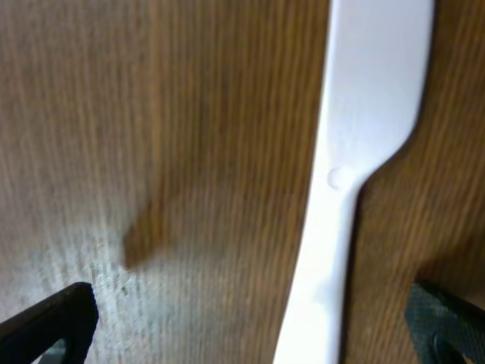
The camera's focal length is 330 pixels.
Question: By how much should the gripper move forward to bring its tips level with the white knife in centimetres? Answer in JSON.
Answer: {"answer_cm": 1.2}

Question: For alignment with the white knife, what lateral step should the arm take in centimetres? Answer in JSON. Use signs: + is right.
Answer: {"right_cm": 3.0}

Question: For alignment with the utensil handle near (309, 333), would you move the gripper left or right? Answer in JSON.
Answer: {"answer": "right"}

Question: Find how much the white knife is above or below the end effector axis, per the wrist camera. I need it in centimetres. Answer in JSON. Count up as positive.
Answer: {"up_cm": 7.1}

